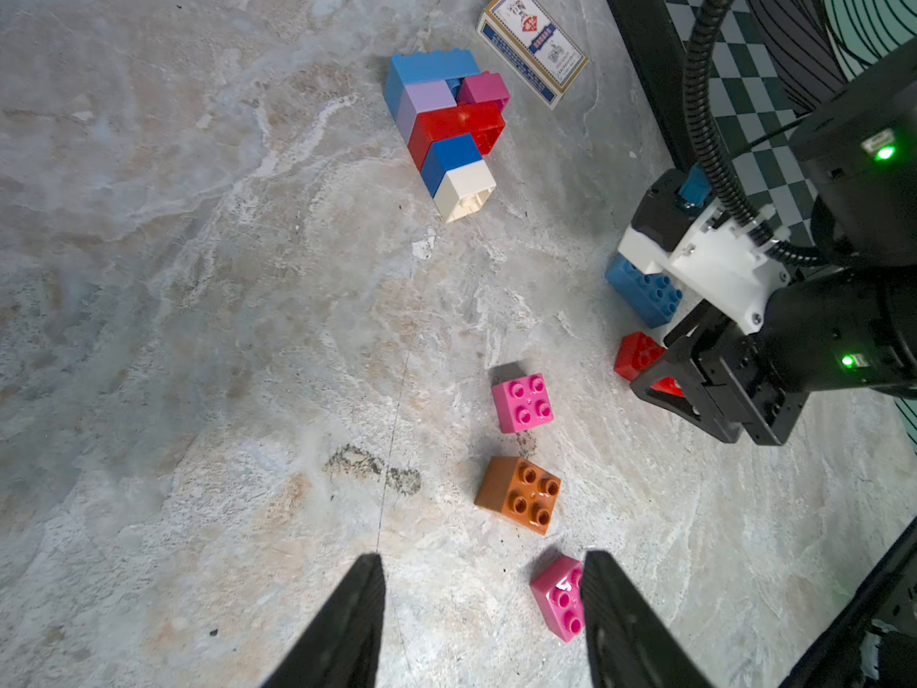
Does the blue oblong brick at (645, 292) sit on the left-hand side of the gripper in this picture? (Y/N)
N.

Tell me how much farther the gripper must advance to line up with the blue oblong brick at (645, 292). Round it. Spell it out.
Twenty-four centimetres.

